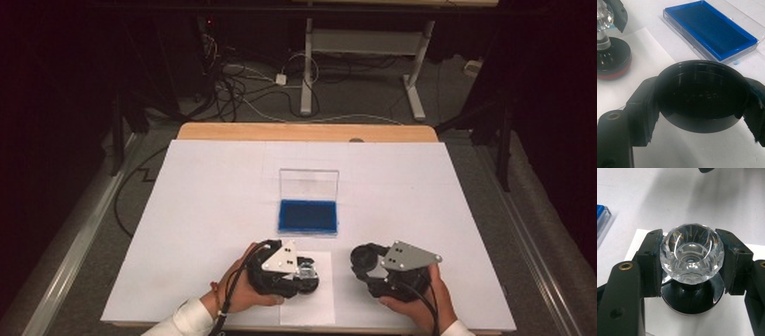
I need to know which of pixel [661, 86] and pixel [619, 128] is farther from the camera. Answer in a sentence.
Pixel [661, 86], it's more distant.
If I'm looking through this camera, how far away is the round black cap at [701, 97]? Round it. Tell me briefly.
Depth: 10 centimetres.
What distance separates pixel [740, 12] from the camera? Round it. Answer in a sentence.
It's 31 centimetres away.
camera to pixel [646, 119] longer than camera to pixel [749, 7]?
no
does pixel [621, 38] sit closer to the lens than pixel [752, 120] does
no
